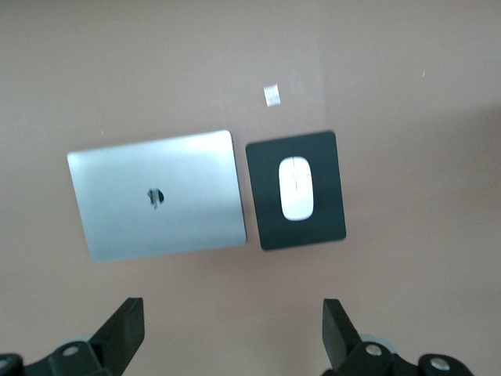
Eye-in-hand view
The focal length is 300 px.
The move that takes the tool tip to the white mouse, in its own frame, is 3.4 in right, 2.4 in up and 15.5 in forward.
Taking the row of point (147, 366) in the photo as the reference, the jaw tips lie above it.
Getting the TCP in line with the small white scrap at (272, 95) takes 1.7 in right and 7.7 in up.
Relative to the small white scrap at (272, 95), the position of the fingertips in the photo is lower.
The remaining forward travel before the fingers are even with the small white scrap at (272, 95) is 15.1 in.
